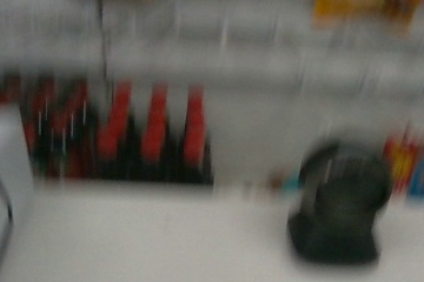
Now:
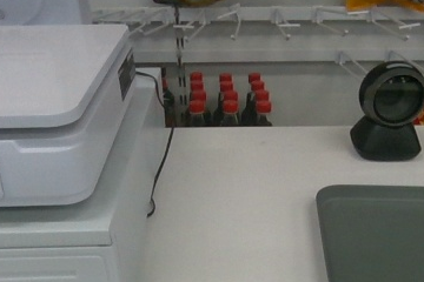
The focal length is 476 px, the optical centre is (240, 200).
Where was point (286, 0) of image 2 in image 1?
[239, 4]
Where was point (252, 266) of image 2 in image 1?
out of view
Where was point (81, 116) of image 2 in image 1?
out of view
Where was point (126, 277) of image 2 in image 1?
out of view
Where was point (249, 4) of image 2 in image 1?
[191, 5]
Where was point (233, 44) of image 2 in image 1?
[172, 53]
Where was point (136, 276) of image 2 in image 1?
out of view
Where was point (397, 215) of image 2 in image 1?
out of view
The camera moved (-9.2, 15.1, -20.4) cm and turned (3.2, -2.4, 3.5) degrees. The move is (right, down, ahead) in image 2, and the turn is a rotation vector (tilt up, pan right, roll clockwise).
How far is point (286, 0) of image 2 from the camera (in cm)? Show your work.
Match in image 1: (239, 4)
Lens distortion: small
Corrected for the turn = (239, 4) rotated by (-3.2, 2.4, -3.5) degrees = (248, 34)
Shift in x = 248 - 286 = -38 px
Pixels from centre = 248 - 240 = 8 px
Depth = (focal length * move right - pixels from centre * move ahead) / shift = (476 * (-9.2) - 8 * (-20.4)) / (-38) = (-4379.2 - (-163.2)) / (-38) = -4216 / (-38) = 110.9 cm
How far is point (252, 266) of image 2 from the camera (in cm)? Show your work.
Match in image 1: out of view, so can't triangulate
Estimated depth: about 48.4 cm
